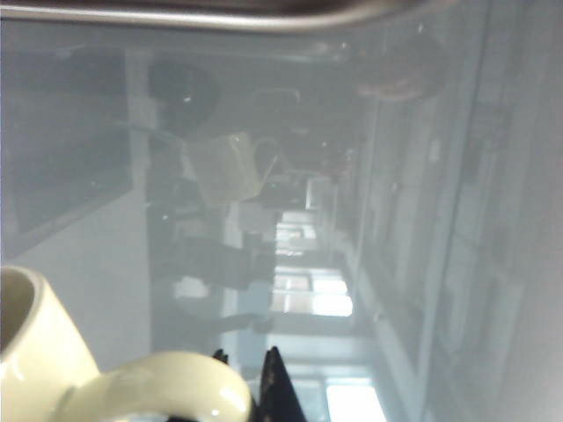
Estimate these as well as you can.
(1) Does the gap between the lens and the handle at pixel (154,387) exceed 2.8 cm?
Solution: Yep
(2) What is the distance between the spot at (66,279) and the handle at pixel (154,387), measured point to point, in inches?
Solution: 12.8 in
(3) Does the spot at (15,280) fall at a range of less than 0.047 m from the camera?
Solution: Nope
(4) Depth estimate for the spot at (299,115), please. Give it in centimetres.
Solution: 30.0 cm
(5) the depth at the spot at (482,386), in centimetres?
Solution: 36.4 cm
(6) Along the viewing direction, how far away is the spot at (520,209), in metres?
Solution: 0.319 m
